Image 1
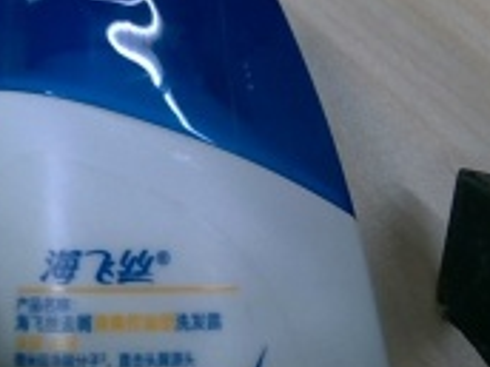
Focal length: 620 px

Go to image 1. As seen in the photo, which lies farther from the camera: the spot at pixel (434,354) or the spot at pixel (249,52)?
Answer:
The spot at pixel (434,354).
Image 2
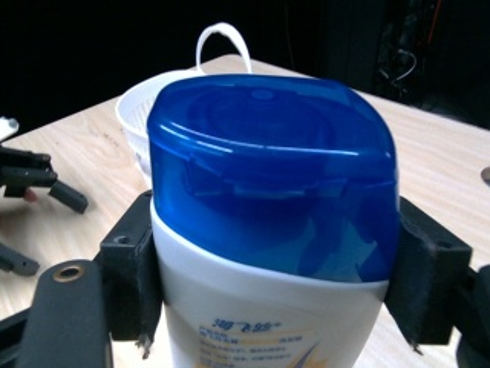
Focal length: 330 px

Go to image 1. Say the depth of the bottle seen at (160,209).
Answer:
7 centimeters.
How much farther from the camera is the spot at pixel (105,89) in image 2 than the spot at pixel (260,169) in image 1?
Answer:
93 centimeters.
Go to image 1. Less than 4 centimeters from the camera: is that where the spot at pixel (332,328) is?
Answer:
No.
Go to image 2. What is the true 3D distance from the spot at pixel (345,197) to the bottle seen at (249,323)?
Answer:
3 centimeters.
